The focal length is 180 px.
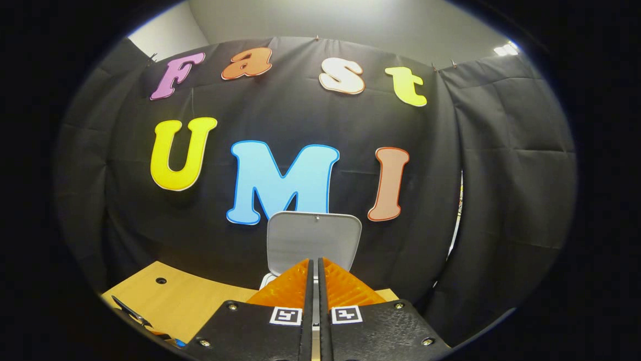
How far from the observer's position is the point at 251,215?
1.655ft

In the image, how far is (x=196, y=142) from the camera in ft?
1.547

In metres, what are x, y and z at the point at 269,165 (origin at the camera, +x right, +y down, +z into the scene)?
(-0.154, -0.053, 0.510)

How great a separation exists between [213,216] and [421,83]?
1105mm

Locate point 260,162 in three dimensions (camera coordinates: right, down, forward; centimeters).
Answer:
(-18.1, -6.1, 50.7)

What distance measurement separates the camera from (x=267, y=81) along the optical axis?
1.750 feet

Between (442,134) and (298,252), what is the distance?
30.34 inches

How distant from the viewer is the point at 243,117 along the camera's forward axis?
20.22 inches

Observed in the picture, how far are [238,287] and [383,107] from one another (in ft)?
3.285

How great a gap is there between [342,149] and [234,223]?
451mm

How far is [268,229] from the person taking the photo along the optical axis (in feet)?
1.034

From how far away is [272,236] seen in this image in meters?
0.320

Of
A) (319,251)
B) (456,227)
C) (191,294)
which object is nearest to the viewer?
(319,251)

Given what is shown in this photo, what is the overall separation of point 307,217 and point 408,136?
0.538 meters

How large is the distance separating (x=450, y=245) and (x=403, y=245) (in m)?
0.270

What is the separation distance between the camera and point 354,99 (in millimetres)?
583

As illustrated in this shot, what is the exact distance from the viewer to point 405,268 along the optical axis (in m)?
0.609

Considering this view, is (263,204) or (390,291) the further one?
(390,291)

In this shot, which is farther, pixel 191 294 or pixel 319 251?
pixel 191 294

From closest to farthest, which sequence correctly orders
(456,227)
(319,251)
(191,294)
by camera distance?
(319,251) → (191,294) → (456,227)

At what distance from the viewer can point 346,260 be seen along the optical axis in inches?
14.02

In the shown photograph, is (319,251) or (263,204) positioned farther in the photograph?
(263,204)

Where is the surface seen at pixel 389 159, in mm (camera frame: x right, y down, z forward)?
(240, -83, 575)
